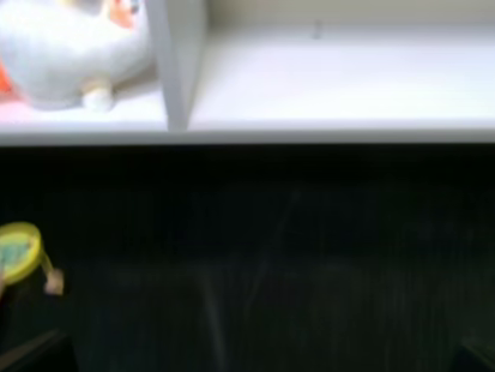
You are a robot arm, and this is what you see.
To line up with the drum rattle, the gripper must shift left.
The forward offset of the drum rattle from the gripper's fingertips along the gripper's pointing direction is 17 cm.
